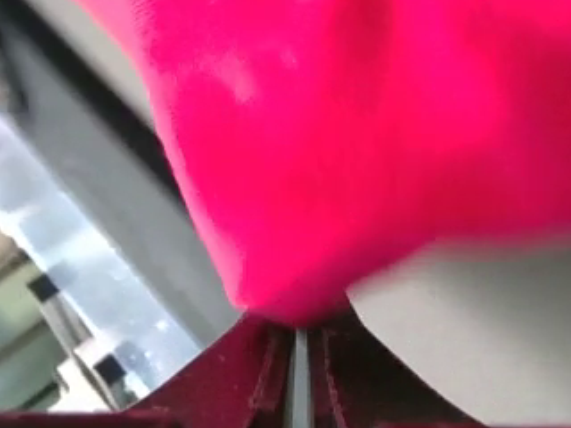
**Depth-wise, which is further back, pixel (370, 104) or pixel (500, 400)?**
pixel (500, 400)

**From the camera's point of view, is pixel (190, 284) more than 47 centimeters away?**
no

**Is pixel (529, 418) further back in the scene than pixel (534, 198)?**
yes

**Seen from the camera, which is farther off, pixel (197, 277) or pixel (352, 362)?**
pixel (197, 277)

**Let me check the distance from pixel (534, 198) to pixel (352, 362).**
3.5 centimeters

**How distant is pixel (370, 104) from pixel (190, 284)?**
20.9 centimeters

